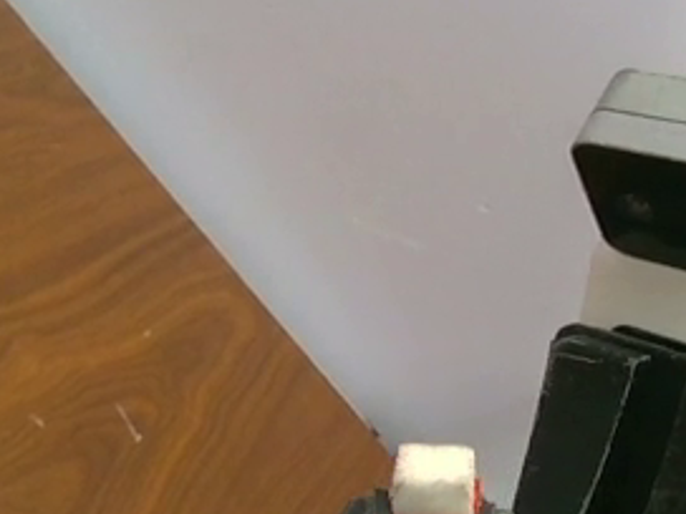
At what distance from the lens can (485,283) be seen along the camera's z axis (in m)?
0.787

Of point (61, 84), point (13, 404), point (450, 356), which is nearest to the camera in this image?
point (13, 404)

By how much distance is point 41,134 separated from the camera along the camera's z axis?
690mm

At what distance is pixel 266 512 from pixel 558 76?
37.9 cm

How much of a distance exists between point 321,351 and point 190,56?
25.7cm

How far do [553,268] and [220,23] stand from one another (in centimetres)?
32.0

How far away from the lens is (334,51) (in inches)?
30.66

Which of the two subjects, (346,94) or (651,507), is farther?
(346,94)

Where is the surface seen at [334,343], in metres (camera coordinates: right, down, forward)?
(-0.005, 0.075, 0.838)

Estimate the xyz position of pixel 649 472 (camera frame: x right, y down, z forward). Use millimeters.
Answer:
(67, 47, 205)

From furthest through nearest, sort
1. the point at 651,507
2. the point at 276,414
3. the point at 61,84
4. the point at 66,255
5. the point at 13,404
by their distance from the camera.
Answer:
the point at 61,84 > the point at 276,414 > the point at 66,255 > the point at 13,404 > the point at 651,507

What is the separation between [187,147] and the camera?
0.834 m

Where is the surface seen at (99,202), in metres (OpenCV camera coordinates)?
(-0.159, -0.034, 0.691)

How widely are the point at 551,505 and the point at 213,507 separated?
0.398 metres

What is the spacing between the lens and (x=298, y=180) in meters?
0.812

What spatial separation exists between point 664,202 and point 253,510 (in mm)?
449

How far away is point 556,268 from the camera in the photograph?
2.513 feet

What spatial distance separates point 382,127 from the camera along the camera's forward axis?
78.2 cm

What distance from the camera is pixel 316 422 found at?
0.725 m

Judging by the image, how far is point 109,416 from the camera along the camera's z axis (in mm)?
560

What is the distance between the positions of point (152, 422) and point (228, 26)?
13.73 inches

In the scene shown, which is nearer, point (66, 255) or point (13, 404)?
point (13, 404)
